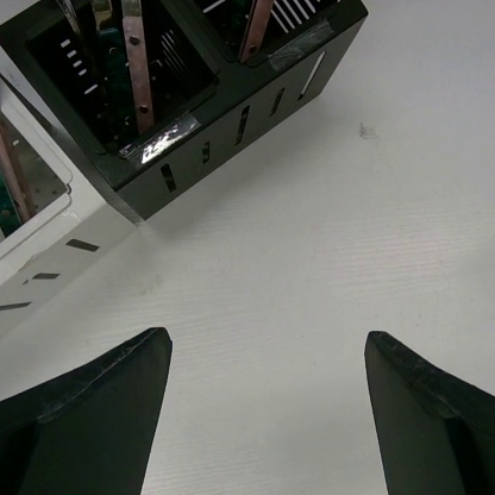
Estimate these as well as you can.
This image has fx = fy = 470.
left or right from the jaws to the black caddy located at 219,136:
left
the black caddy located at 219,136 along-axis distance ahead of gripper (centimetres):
18
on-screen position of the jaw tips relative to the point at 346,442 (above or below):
above
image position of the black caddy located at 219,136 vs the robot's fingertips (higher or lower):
higher
